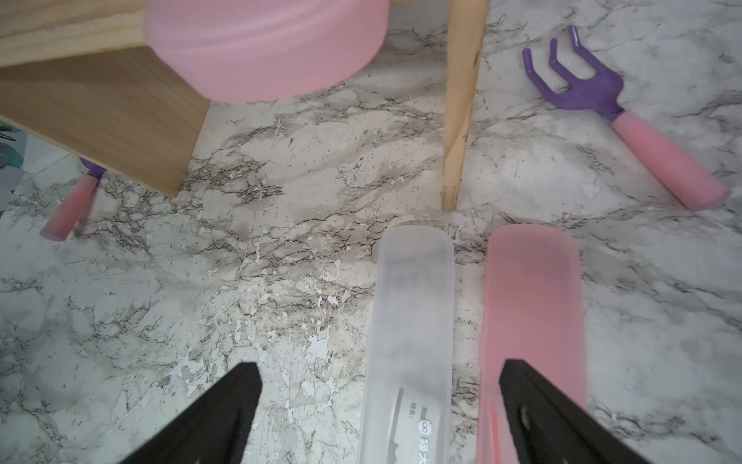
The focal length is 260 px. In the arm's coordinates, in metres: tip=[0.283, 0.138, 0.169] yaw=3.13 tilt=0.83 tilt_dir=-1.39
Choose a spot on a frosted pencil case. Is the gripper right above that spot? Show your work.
Frosted pencil case: at (410, 320)
Where the gripper would land: (409, 349)
Gap right in the picture ~ 0.002 m
Gap up in the picture ~ 0.025 m
Picture right, in the arm's axes = (cos(yaw), sin(yaw)) = (cos(3.13), sin(3.13)) = (-1.000, 0.012)
Picture up, in the arm's axes = (-sin(yaw), cos(yaw)) = (-0.012, -1.000)
Move = gap right * picture right + gap up * picture up = 0.002 * (-1.000, 0.012) + 0.025 * (-0.012, -1.000) = (-0.002, -0.025) m
Target = tip + move = (0.283, 0.138) + (-0.002, -0.025) = (0.281, 0.113) m
Length of the move = sqrt((-0.002)**2 + (-0.025)**2) = 0.025 m
Lined up (within 0.02 m)? 0.025 >= 0.02, so no
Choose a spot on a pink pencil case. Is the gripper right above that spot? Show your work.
Pink pencil case: at (533, 289)
Where the gripper would land: (409, 349)
Gap right in the picture ~ 0.114 m
Gap up in the picture ~ 0.050 m
Picture right, in the arm's axes = (cos(yaw), sin(yaw)) = (cos(3.13), sin(3.13)) = (-1.000, 0.012)
Picture up, in the arm's axes = (-sin(yaw), cos(yaw)) = (-0.012, -1.000)
Move = gap right * picture right + gap up * picture up = 0.114 * (-1.000, 0.012) + 0.050 * (-0.012, -1.000) = (-0.115, -0.049) m
Target = tip + move = (0.283, 0.138) + (-0.115, -0.049) = (0.168, 0.089) m
Length of the move = sqrt((-0.115)**2 + (-0.049)**2) = 0.125 m
Lined up (within 0.02 m)? 0.125 >= 0.02, so no
